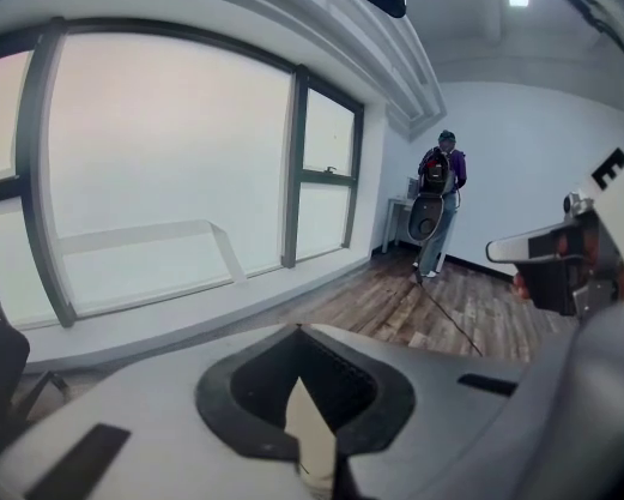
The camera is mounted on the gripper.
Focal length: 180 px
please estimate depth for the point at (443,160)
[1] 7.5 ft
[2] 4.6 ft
[2]
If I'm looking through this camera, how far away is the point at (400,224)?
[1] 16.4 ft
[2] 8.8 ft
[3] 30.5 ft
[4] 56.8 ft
[2]
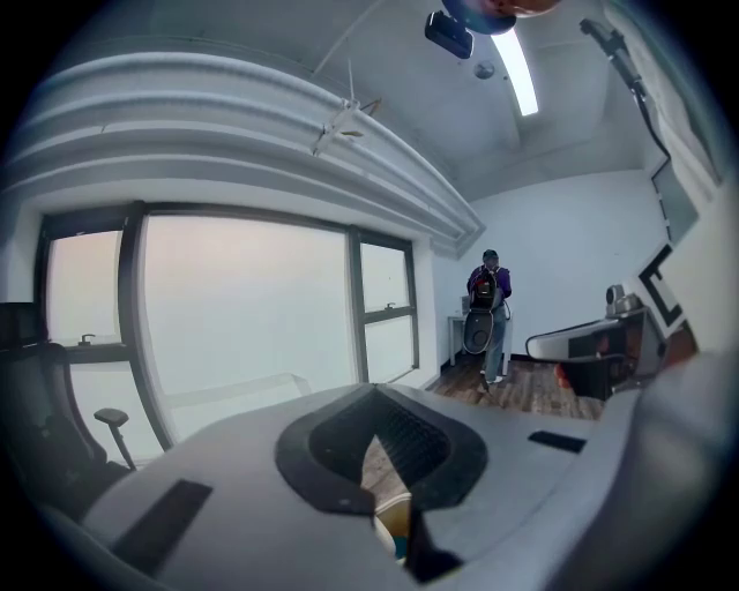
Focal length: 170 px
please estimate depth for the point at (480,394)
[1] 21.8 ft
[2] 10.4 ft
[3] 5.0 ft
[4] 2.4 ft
[3]
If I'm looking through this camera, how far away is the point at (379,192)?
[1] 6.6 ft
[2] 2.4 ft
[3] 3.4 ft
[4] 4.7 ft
[4]
